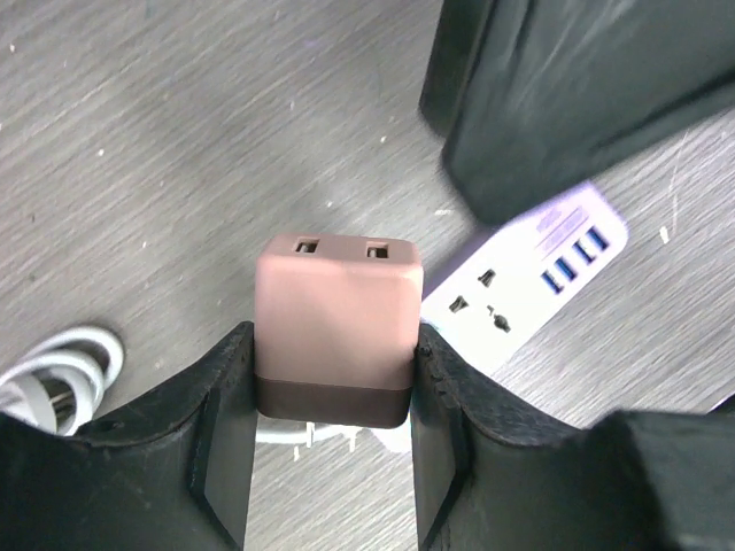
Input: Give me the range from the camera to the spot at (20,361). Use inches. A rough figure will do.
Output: 10
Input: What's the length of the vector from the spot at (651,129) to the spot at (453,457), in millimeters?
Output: 54
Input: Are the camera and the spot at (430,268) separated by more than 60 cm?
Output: no
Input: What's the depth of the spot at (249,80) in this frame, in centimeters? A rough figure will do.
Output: 26
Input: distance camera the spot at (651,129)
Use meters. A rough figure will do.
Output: 0.06
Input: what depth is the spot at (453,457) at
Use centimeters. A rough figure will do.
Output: 8
